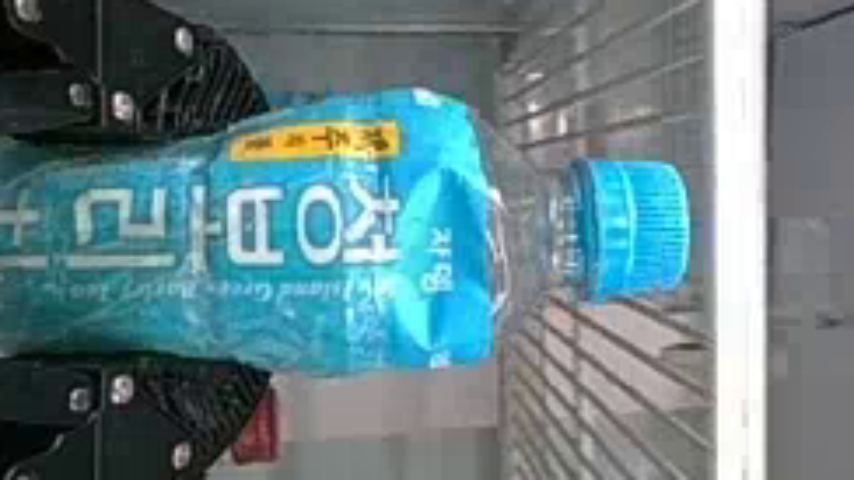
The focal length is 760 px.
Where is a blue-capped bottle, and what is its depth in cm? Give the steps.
Location: (334, 240)
Opposite edges: (275, 113), (295, 368)
Span in the image = √((295 − 275)² + (368 − 113)²) = 256 px
Physical span ≈ 5.0 cm
Depth = focal length × physical span ÷ span in the image = 760 × 5.0 ÷ 256 = 14.8 cm
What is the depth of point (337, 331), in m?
0.142
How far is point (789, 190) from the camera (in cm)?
53.7
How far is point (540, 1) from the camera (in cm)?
41.1
